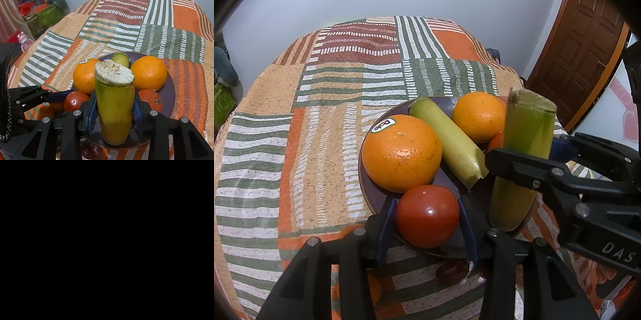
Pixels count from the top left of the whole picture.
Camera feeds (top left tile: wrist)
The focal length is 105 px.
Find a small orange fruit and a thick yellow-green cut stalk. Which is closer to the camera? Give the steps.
Small orange fruit: pixel (46, 111), depth ≈ 15.8 cm
Thick yellow-green cut stalk: pixel (115, 108), depth ≈ 8.5 cm
Comparison: 8.5 < 15.8
Closer to the camera: thick yellow-green cut stalk
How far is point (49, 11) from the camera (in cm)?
106.4
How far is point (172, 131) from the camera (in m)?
0.061
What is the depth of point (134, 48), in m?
0.292
